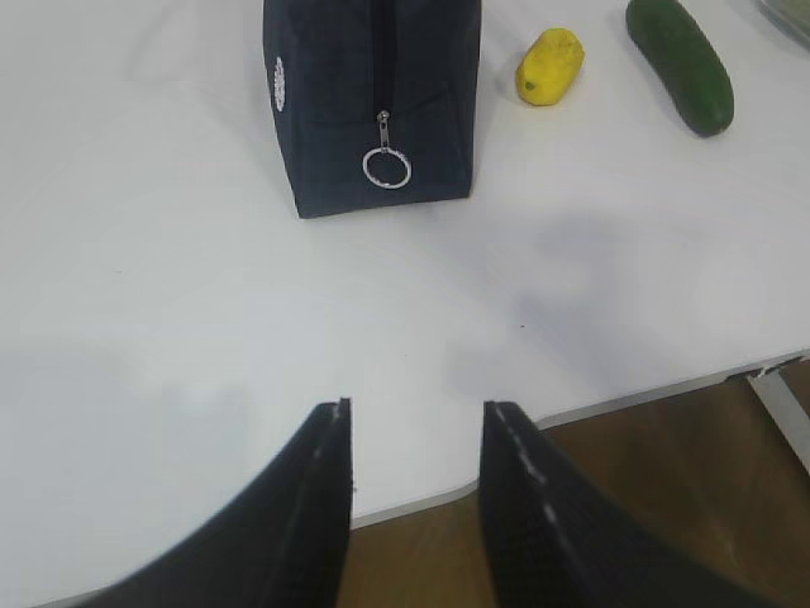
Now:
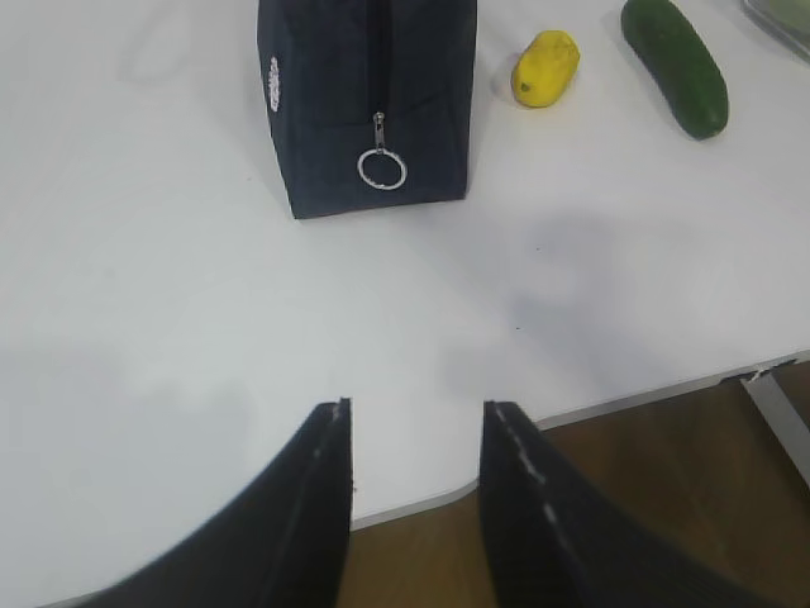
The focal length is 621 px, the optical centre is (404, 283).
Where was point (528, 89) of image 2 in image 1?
[533, 87]
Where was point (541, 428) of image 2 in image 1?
[541, 427]
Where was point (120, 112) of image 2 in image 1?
[127, 111]
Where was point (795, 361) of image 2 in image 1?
[801, 358]
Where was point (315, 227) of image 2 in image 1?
[321, 226]
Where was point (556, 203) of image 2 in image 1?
[560, 201]
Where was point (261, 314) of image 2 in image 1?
[266, 313]
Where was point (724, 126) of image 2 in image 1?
[729, 124]
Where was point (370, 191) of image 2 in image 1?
[375, 190]
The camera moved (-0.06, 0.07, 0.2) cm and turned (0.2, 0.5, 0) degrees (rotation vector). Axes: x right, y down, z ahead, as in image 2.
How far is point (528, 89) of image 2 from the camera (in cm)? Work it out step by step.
Same point in image 1: (533, 87)
Lens distortion: small
With the camera's turn undone = (533, 87) rotated by (-0.2, -0.5, 0) degrees = (527, 90)
Disparity in x = 527 − 528 = -1 px, too small to triangulate
Depth by eye ≈ 47.4 cm
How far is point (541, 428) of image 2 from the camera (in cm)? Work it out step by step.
Same point in image 1: (541, 427)
Lens distortion: small
With the camera's turn undone = (541, 427) rotated by (-0.2, -0.5, 0) degrees = (535, 429)
Disparity in x = 535 − 541 = -6 px, too small to triangulate
Depth by eye ≈ 34.8 cm
